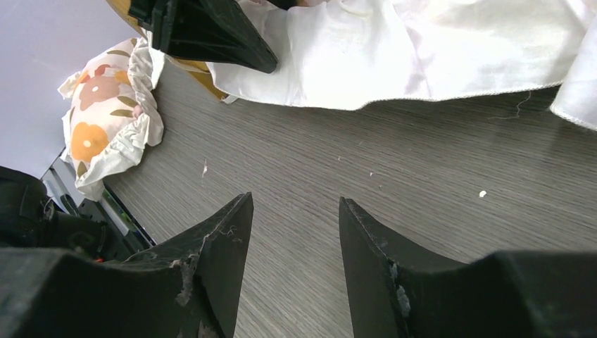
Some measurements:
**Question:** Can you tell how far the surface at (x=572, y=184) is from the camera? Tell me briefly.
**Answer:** Depth: 182 mm.

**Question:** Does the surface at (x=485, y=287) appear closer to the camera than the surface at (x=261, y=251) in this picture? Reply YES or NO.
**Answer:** YES

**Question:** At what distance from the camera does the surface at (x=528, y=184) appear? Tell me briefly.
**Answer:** 193 mm.

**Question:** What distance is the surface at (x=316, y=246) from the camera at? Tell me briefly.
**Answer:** Around 247 mm.

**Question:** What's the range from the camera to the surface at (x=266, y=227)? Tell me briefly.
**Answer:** It's 279 mm away.

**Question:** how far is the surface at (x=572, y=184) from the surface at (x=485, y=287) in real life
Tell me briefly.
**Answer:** That's roughly 202 mm.

